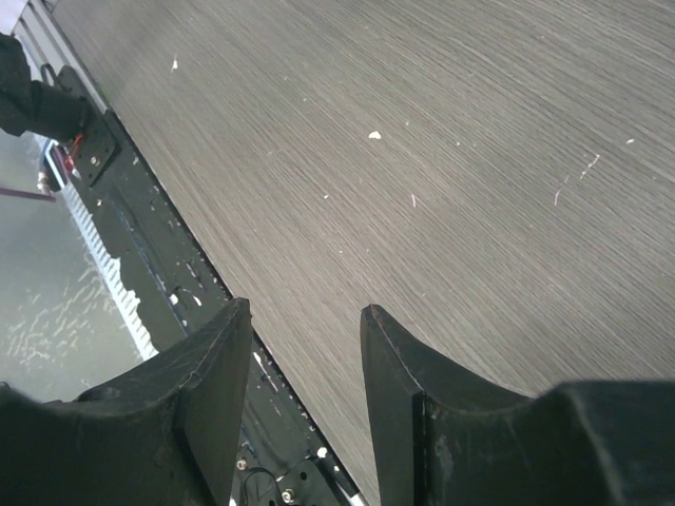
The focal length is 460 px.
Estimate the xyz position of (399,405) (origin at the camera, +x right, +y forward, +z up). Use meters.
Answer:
(0.011, 0.082, -0.027)

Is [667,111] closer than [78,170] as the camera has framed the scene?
Yes

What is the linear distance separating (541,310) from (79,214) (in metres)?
0.532

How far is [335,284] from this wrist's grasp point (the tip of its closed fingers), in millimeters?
219

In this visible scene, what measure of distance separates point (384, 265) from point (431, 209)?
5.4cm

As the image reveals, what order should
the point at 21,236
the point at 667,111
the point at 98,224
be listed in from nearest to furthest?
the point at 667,111 → the point at 98,224 → the point at 21,236

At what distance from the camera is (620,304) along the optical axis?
27.3cm

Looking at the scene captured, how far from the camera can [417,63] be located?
14.09 inches

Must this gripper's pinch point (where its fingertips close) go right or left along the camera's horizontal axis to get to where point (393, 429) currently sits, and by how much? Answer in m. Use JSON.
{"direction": "right", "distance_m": 0.022}

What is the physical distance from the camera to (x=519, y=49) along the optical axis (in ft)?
1.054

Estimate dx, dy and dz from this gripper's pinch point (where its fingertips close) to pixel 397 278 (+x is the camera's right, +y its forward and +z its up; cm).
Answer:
(5.5, 19.4, 0.1)

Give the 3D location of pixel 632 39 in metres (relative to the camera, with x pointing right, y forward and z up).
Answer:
(0.181, 0.288, 0.131)

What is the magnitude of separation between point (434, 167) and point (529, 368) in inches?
6.02

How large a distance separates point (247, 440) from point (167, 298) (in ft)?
0.545

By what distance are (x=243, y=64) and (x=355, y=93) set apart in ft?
0.464

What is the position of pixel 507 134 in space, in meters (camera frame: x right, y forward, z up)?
(0.116, 0.317, 0.081)

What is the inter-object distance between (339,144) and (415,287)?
137mm

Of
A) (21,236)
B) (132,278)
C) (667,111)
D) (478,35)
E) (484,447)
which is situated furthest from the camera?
(21,236)

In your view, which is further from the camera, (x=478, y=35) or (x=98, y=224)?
(x=98, y=224)

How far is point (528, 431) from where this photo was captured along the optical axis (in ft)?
0.136

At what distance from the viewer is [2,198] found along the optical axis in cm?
66.8

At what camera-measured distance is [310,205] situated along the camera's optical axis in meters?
0.389

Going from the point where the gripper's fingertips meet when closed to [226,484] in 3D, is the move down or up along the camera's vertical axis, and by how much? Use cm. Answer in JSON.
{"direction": "down", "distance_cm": 3.5}

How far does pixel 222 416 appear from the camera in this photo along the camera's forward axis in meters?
0.098

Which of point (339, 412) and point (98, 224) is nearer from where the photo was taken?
point (339, 412)

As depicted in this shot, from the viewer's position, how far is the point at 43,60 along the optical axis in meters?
0.658

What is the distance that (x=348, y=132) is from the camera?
0.381m
